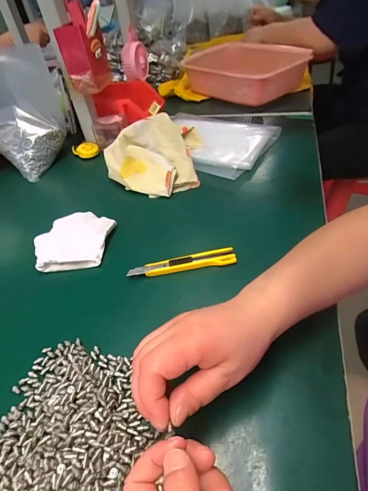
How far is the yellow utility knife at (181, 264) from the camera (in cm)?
38.3
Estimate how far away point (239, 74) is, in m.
0.734
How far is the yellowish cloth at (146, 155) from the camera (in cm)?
53.3
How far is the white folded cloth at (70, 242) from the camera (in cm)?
43.0
